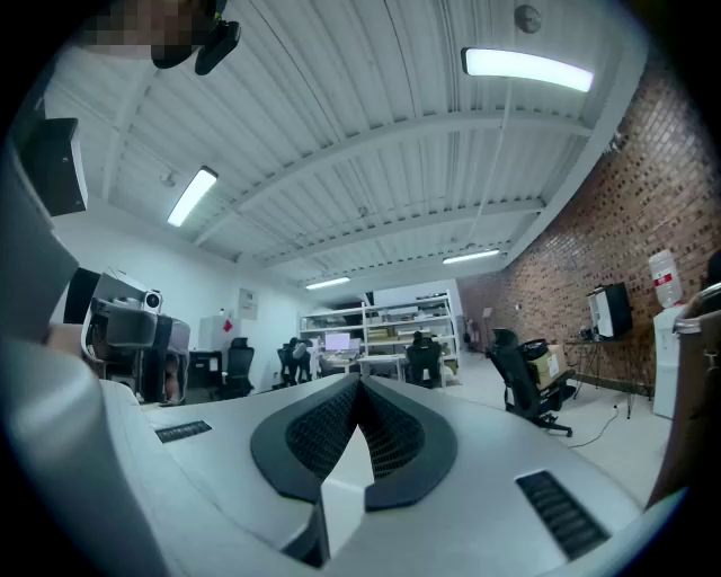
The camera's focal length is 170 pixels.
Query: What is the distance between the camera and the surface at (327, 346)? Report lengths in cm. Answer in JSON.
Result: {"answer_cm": 427.9}
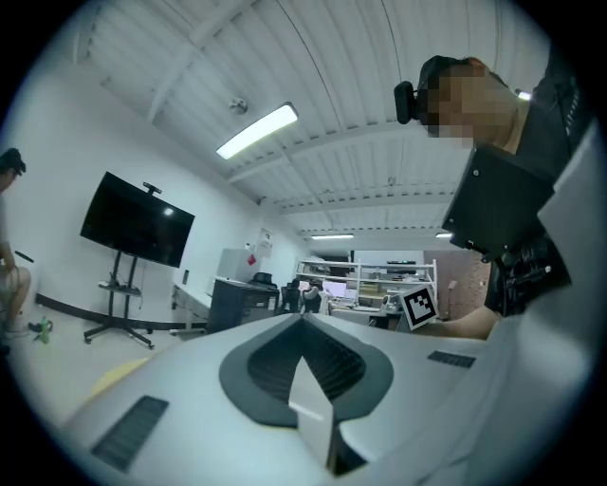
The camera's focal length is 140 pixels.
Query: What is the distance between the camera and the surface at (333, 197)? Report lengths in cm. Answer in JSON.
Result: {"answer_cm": 340.8}
